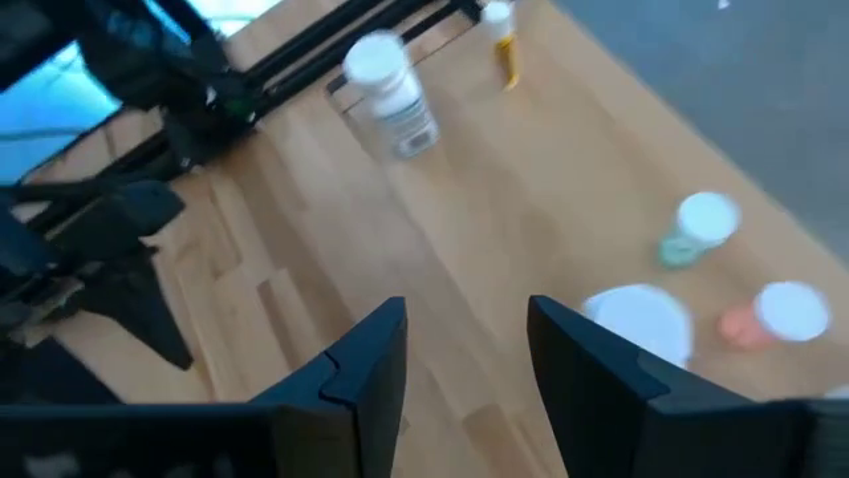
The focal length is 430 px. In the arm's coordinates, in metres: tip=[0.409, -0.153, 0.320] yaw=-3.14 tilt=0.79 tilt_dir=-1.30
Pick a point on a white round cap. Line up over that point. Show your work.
White round cap: at (791, 306)
Where the gripper would land: (524, 377)
Error right in the picture ≈ 0.124 m
Error up in the picture ≈ 0.023 m
Picture right, in the arm's axes = (cos(yaw), sin(yaw)) = (cos(-3.14), sin(-3.14)) = (-1.000, -0.002)
Picture up, in the arm's axes = (-sin(yaw), cos(yaw)) = (0.002, -1.000)
Move = error right × picture right + error up × picture up = 0.124 × (-1.000, -0.002) + 0.023 × (0.002, -1.000) = (-0.124, -0.023) m
Goal = tip + move = (0.409, -0.153) + (-0.124, -0.023) = (0.285, -0.176) m
Distance to move = √((-0.124)² + (-0.023)²) = 0.126 m
Lined up already (within 0.02 m)? 0.126 ≥ 0.02, so no
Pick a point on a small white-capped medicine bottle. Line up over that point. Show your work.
Small white-capped medicine bottle: at (378, 67)
Where the gripper would land: (524, 377)
Error right in the picture ≈ -0.071 m
Error up in the picture ≈ 0.179 m
Picture right, in the arm's axes = (cos(yaw), sin(yaw)) = (cos(-3.14), sin(-3.14)) = (-1.000, -0.002)
Picture up, in the arm's axes = (-sin(yaw), cos(yaw)) = (0.002, -1.000)
Move = error right × picture right + error up × picture up = -0.071 × (-1.000, -0.002) + 0.179 × (0.002, -1.000) = (0.071, -0.179) m
Goal = tip + move = (0.409, -0.153) + (0.071, -0.179) = (0.480, -0.332) m
Distance to move = √(0.071² + (-0.179)²) = 0.193 m
Lined up already (within 0.02 m)? 0.193 ≥ 0.02, so no
